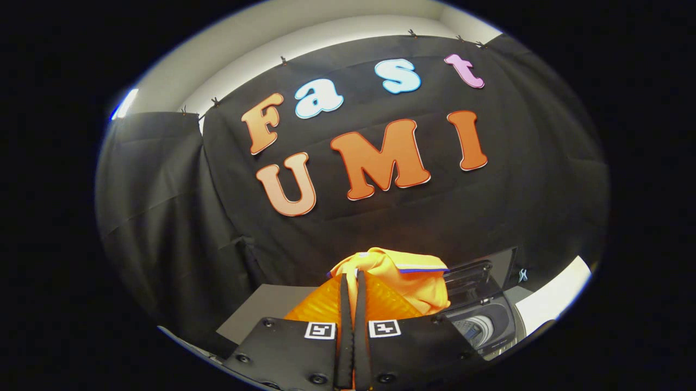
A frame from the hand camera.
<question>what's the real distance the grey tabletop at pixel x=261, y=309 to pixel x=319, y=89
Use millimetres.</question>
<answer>~1048 millimeters</answer>
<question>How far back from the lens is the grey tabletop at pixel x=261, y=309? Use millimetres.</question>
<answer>~390 millimeters</answer>
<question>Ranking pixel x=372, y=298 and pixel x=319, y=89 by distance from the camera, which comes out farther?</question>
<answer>Pixel x=319, y=89</answer>
